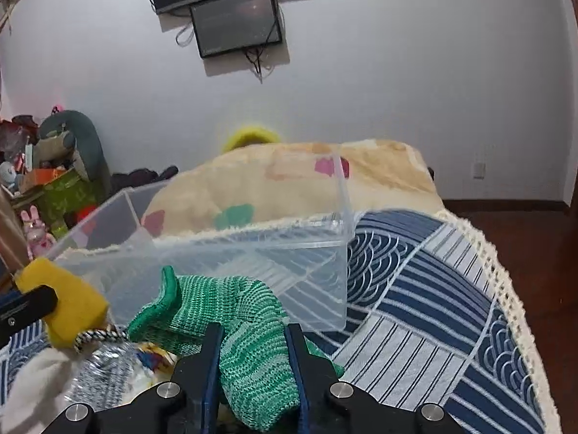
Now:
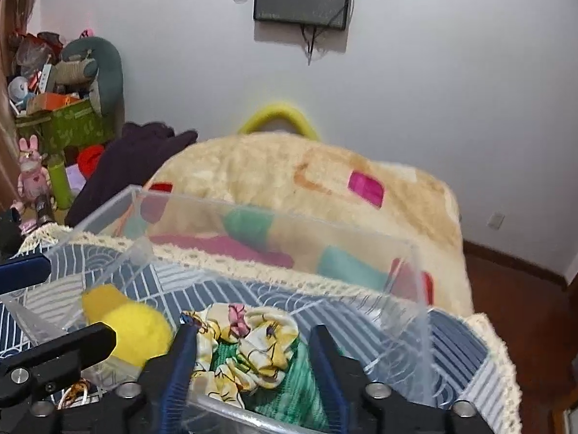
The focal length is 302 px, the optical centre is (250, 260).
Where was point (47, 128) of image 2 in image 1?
[42, 202]
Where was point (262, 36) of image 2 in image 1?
[213, 70]
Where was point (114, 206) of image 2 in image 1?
[109, 206]
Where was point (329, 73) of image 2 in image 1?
[282, 85]
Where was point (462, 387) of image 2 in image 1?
[419, 241]
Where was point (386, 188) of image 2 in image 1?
[350, 161]
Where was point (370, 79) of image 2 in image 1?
[319, 79]
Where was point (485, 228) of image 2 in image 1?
[471, 181]
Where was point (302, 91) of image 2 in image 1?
[263, 109]
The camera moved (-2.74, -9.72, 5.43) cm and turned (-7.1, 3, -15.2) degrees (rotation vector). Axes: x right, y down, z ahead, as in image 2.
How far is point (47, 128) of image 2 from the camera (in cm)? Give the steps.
In image 1: (42, 202)
Lens distortion: too large to triangulate
Estimated depth ≈ 114.0 cm
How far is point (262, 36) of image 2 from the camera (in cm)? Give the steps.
In image 1: (213, 70)
Lens distortion: too large to triangulate
Estimated depth ≈ 108.4 cm
